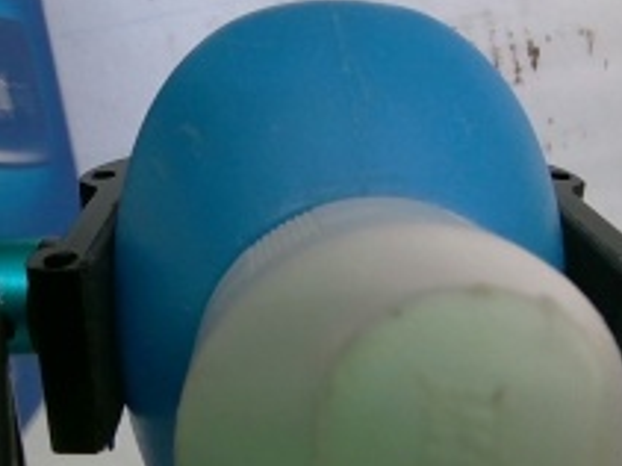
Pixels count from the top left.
proximity winner point 84,45 vs point 311,296:
point 311,296
nearer the camera, point 113,384 or point 308,299:
point 308,299
measured depth of point 599,145 (cm):
38.3
point 349,455 depth (from camera) (cm):
5.7
measured depth of point 219,95 (cm):
8.6
distance between point 84,45 and point 599,145 (cm):
30.1
